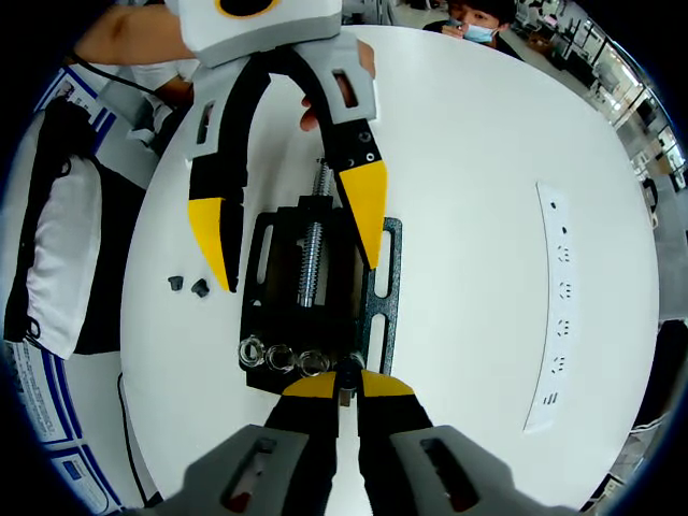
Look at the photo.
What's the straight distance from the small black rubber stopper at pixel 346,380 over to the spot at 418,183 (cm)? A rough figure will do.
18cm

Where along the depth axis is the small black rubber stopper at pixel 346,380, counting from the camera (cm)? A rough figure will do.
12cm

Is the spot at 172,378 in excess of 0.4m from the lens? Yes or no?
no

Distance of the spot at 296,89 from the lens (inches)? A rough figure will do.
10in

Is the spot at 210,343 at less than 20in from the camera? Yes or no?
yes

